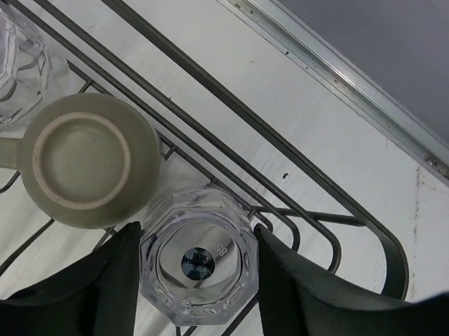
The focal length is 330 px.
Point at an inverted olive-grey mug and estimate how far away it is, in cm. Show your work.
Position in the image: (87, 160)
Edge pixels: (27, 191), (154, 129)
Size in the image = sqrt((154 - 27)^2 + (191 - 129)^2) = 141 px
Actual size: about 6.0 cm
Depth = focal length * actual size / size in the image = 330 * 6.0 / 141 = 14.0 cm
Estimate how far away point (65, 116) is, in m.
0.14
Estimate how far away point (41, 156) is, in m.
0.14
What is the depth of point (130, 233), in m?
0.13
